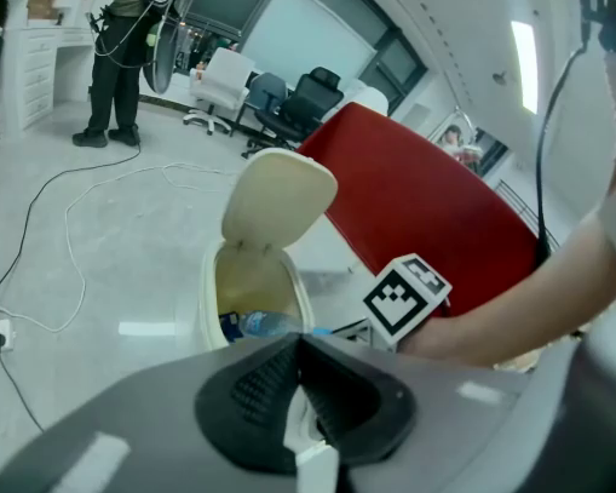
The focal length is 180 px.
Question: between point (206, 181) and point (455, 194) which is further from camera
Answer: Point (206, 181) is the more distant one.

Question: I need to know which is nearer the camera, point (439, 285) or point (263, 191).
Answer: The closer one is point (439, 285).

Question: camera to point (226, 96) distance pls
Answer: It's 54.7 in away.

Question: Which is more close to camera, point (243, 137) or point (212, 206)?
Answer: Point (212, 206) is the nearer one.

